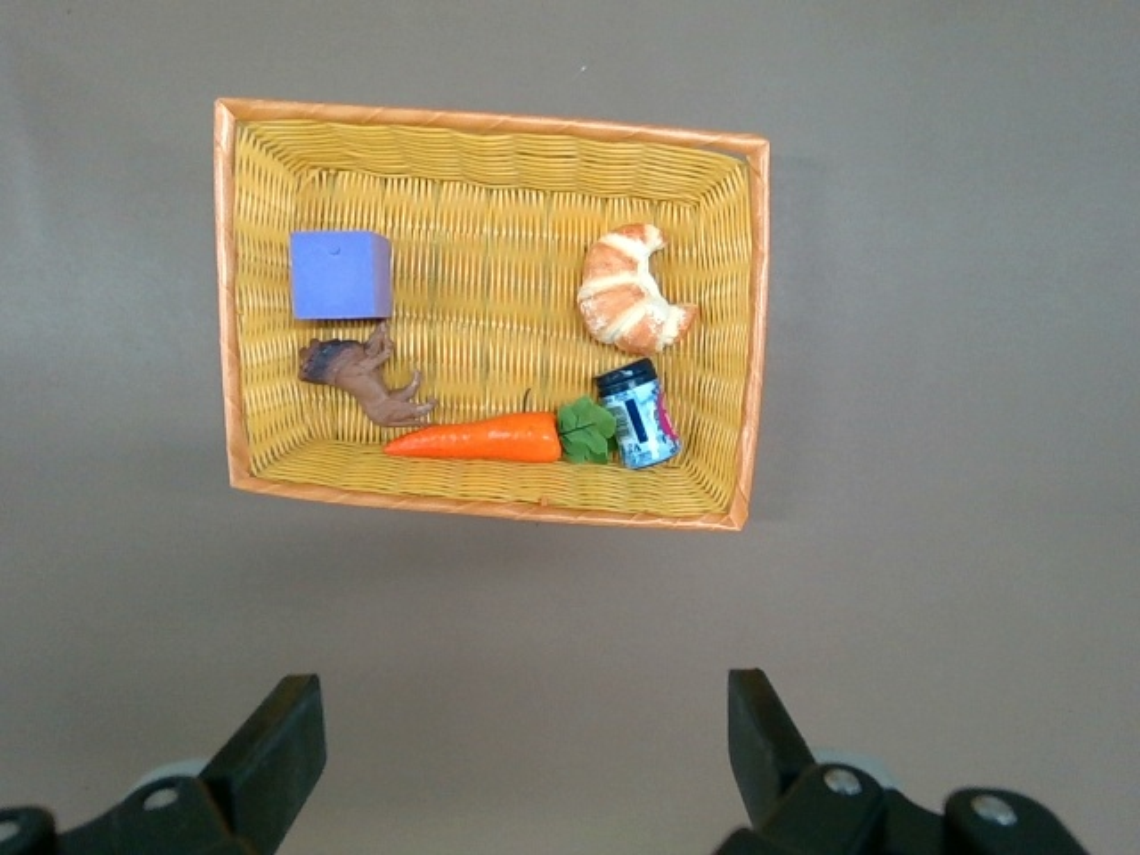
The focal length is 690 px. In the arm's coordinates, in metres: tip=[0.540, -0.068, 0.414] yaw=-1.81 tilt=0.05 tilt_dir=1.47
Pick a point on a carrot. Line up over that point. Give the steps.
Carrot: at (478, 437)
Going straight down, the gripper lands at: (579, 446)
Error right in the picture: about -0.080 m
Error up in the picture: about 0.007 m
Picture right, in the arm's axes = (cos(yaw), sin(yaw)) = (cos(-1.81), sin(-1.81)) = (-0.237, -0.972)
Picture up, in the arm's axes = (-sin(yaw), cos(yaw)) = (0.972, -0.237)
Move = error right * picture right + error up * picture up = -0.080 * (-0.237, -0.972) + 0.007 * (0.972, -0.237) = (0.026, 0.076) m
Goal = tip + move = (0.540, -0.068) + (0.026, 0.076) = (0.566, 0.008) m
Length of the move = sqrt(0.026^2 + 0.076^2) = 0.080 m
Lined up before moving (within 0.02 m)? 0.080 >= 0.02, so no
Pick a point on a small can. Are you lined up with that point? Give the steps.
Small can: at (640, 415)
Going straight down, the gripper lands at: (579, 446)
Error right in the picture: about 0.047 m
Error up in the picture: about 0.025 m
Picture right, in the arm's axes = (cos(yaw), sin(yaw)) = (cos(-1.81), sin(-1.81)) = (-0.237, -0.972)
Picture up, in the arm's axes = (-sin(yaw), cos(yaw)) = (0.972, -0.237)
Move = error right * picture right + error up * picture up = 0.047 * (-0.237, -0.972) + 0.025 * (0.972, -0.237) = (0.013, -0.052) m
Goal = tip + move = (0.540, -0.068) + (0.013, -0.052) = (0.553, -0.120) m
Length of the move = sqrt(0.013^2 + (-0.052)^2) = 0.054 m
Lined up (within 0.02 m)? 0.054 >= 0.02, so no
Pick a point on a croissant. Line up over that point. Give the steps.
Croissant: at (633, 291)
Going straight down, the gripper lands at: (579, 446)
Error right in the picture: about 0.042 m
Error up in the picture: about 0.118 m
Picture right, in the arm's axes = (cos(yaw), sin(yaw)) = (cos(-1.81), sin(-1.81)) = (-0.237, -0.972)
Picture up, in the arm's axes = (-sin(yaw), cos(yaw)) = (0.972, -0.237)
Move = error right * picture right + error up * picture up = 0.042 * (-0.237, -0.972) + 0.118 * (0.972, -0.237) = (0.105, -0.069) m
Goal = tip + move = (0.540, -0.068) + (0.105, -0.069) = (0.645, -0.137) m
Length of the move = sqrt(0.105^2 + (-0.069)^2) = 0.126 m
Lined up before moving (within 0.02 m)? 0.126 >= 0.02, so no
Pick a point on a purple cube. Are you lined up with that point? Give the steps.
Purple cube: at (341, 275)
Going straight down, the gripper lands at: (579, 446)
Error right in the picture: about -0.169 m
Error up in the picture: about 0.132 m
Picture right, in the arm's axes = (cos(yaw), sin(yaw)) = (cos(-1.81), sin(-1.81)) = (-0.237, -0.972)
Picture up, in the arm's axes = (-sin(yaw), cos(yaw)) = (0.972, -0.237)
Move = error right * picture right + error up * picture up = -0.169 * (-0.237, -0.972) + 0.132 * (0.972, -0.237) = (0.168, 0.133) m
Goal = tip + move = (0.540, -0.068) + (0.168, 0.133) = (0.708, 0.065) m
Length of the move = sqrt(0.168^2 + 0.133^2) = 0.214 m
Lined up (within 0.02 m)? 0.214 >= 0.02, so no
